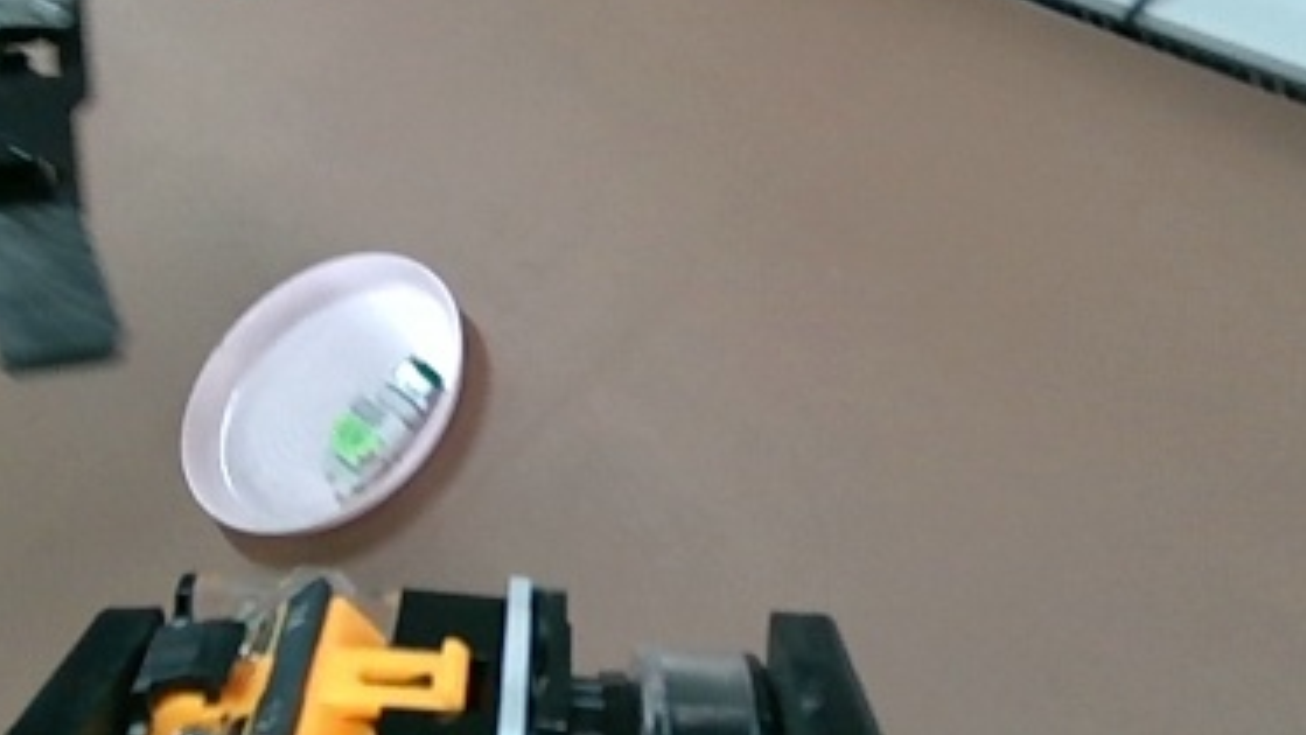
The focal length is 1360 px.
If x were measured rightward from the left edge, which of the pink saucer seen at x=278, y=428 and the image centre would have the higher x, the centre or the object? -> the centre
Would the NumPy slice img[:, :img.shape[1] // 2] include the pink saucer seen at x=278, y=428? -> yes
